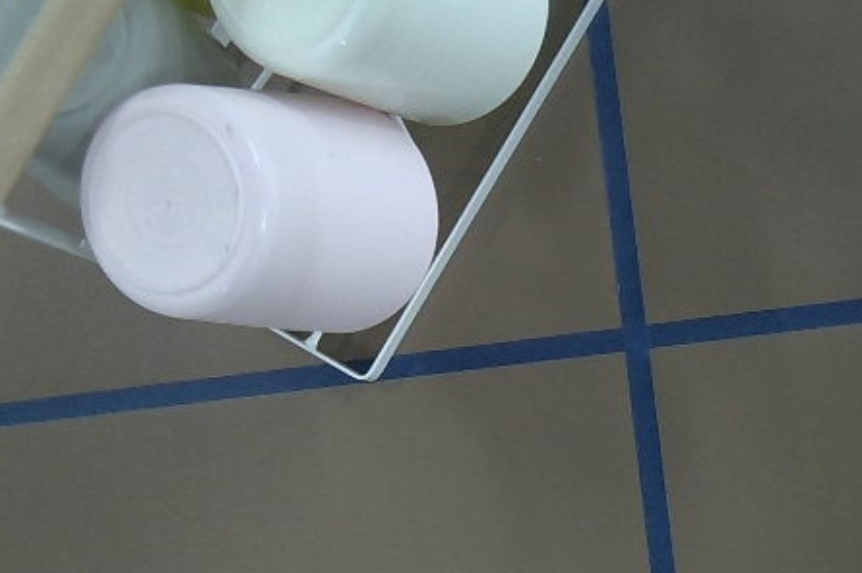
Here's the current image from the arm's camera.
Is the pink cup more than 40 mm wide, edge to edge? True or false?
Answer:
true
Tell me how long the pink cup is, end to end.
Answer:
That's around 101 mm.
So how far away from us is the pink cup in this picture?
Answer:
217 mm, roughly.
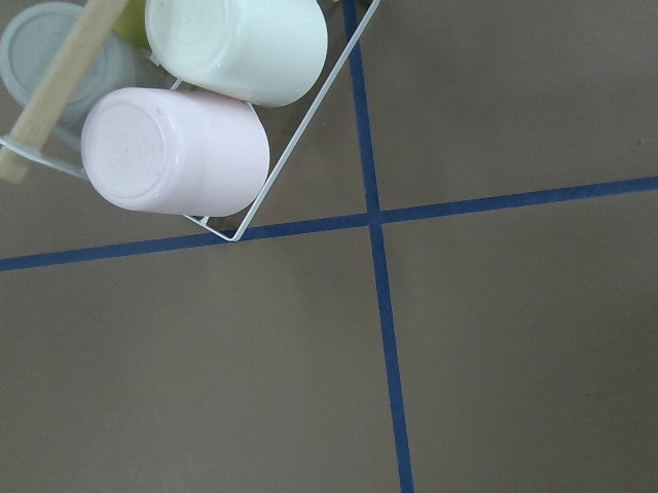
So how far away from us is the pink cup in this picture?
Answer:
220 mm, roughly.
